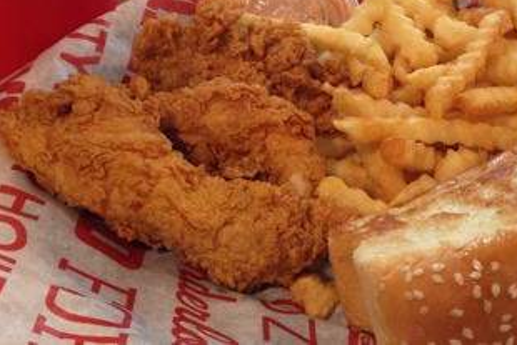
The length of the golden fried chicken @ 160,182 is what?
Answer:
0.121 m
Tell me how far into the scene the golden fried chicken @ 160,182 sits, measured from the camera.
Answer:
0.391 m
